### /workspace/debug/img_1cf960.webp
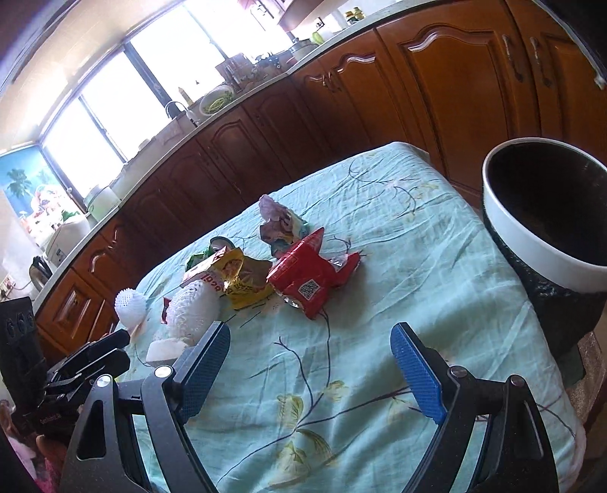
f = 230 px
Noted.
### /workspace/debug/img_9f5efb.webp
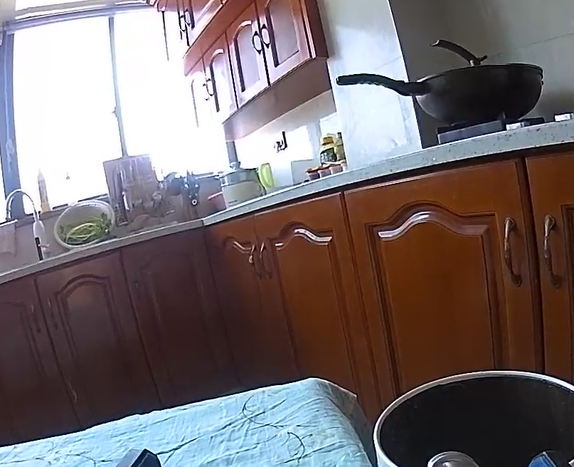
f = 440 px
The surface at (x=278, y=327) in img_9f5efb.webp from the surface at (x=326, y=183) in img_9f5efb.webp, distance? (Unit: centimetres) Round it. About 57 cm.
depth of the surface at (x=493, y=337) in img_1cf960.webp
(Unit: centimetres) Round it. About 11 cm.
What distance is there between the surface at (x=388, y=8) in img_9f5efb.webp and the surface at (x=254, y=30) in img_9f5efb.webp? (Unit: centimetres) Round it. About 73 cm.
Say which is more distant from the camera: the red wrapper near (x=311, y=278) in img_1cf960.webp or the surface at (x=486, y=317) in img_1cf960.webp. The red wrapper near (x=311, y=278) in img_1cf960.webp.
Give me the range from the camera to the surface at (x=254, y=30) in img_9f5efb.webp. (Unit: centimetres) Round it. About 172 cm.
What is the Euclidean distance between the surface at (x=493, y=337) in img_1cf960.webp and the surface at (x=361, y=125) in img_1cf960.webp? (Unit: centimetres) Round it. About 113 cm.
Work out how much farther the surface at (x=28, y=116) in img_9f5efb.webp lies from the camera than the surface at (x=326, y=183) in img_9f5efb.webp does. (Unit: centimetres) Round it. About 107 cm.
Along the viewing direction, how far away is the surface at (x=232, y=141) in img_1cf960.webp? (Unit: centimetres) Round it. About 127 cm.
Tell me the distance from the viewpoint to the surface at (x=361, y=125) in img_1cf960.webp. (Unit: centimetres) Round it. About 99 cm.
